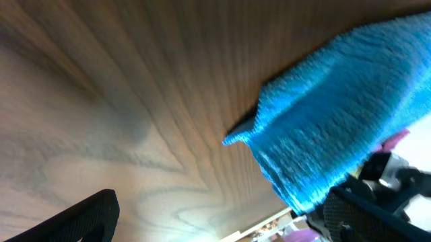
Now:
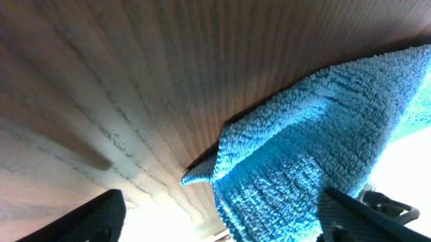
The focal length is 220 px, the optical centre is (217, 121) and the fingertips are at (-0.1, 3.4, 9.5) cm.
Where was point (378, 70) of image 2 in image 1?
[399, 27]
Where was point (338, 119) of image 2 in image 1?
[363, 73]
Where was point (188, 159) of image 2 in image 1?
[229, 120]
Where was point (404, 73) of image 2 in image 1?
[425, 29]
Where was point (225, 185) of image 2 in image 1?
[262, 139]
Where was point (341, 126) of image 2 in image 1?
[366, 78]
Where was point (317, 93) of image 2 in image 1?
[342, 51]
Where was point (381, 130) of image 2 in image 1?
[405, 77]
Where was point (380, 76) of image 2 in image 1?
[402, 31]
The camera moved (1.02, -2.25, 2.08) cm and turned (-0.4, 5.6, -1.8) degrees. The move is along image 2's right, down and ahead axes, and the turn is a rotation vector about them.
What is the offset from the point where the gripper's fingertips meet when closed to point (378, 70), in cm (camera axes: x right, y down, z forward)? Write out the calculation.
Match in image 1: (399, 27)
Lens distortion: small
Corrected for the turn = (399, 27) rotated by (0.4, -5.6, 1.8) degrees = (368, 37)
Disparity in y = 37 - 70 = -33 px
Pixels from centre = 37 - 121 = -84 px
Depth = (focal length · move down - pixels from centre · move ahead) / disparity = (220 · (-2.25) - (-84) · 2.08) / (-33) = (-495 - (-174.72)) / (-33) = -320.28 / (-33) = 9.7 cm
Right of the camera = (x - centre x) · depth / focal length = (378 - 217) · 9.7 / 220 = 7.1 cm
Down from the camera = (y - centre y) · depth / focal length = (70 - 121) · 9.7 / 220 = -2.2 cm
From the fingertips = (right, down, depth) - fingertips = (7.1, -2.2, 9.7) - (-0.1, 3.4, 9.5) = (7.2, -5.6, 0.2) cm
Would closing now pinch that exact spot? no
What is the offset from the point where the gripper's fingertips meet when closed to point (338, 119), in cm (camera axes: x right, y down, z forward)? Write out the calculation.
Match in image 1: (363, 73)
Lens distortion: small
Corrected for the turn = (363, 73) rotated by (0.4, -5.6, 1.8) degrees = (335, 78)
Disparity in y = 78 - 119 = -41 px
Pixels from centre = 78 - 121 = -43 px
Depth = (focal length · move down - pixels from centre · move ahead) / disparity = (220 · (-2.25) - (-43) · 2.08) / (-41) = (-495 - (-89.44)) / (-41) = -405.56 / (-41) = 9.9 cm
Right of the camera = (x - centre x) · depth / focal length = (338 - 217) · 9.9 / 220 = 5.4 cm
Down from the camera = (y - centre y) · depth / focal length = (119 - 121) · 9.9 / 220 = -0.1 cm
From the fingertips = (right, down, depth) - fingertips = (5.4, -0.1, 9.9) - (-0.1, 3.4, 9.5) = (5.5, -3.5, 0.4) cm
Would closing now pinch that exact spot? no
